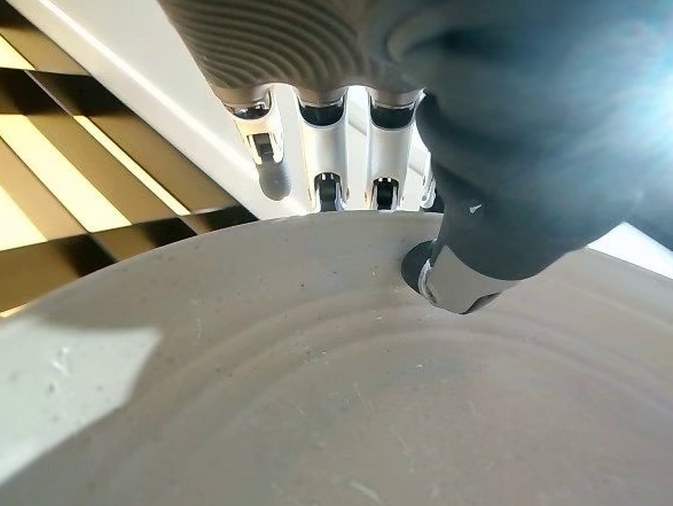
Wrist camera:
camera range to the spot at pixel (339, 283) - 9 cm.
camera range to the spot at pixel (208, 41) - 6 cm.
camera range to the spot at pixel (501, 444) - 9 cm.
